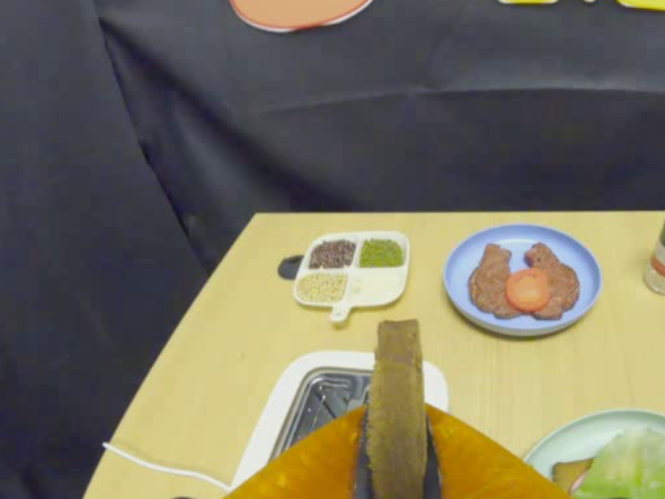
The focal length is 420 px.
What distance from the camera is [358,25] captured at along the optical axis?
61.5 centimetres

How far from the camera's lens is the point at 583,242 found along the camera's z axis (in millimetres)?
559

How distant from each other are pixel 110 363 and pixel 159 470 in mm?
457

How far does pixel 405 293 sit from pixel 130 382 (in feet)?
2.102

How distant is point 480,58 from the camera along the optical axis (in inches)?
24.03

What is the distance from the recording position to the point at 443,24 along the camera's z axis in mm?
586

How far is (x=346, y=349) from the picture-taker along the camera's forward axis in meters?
0.488

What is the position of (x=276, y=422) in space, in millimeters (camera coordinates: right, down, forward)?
(-42, 131, 258)

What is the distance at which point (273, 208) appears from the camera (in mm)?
884

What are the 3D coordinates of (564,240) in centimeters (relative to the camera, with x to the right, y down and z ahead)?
(32.3, -1.0, 53.0)

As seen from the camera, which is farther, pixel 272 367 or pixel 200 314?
pixel 200 314

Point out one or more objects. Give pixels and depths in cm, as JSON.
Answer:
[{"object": "orange-red disc", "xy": [527, 289], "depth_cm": 47.7}, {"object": "toaster", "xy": [318, 401], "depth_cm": 27.1}, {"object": "pale green plate", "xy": [606, 430], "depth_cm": 30.4}, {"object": "dark brown bread slice", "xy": [395, 427], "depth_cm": 11.1}]

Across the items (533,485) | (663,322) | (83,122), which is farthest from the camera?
(83,122)

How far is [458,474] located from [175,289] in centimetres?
88.7

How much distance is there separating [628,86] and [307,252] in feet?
2.103

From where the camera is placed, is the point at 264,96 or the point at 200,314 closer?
the point at 200,314

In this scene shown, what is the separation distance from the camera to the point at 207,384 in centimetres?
46.5

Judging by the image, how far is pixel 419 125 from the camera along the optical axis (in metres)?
0.713
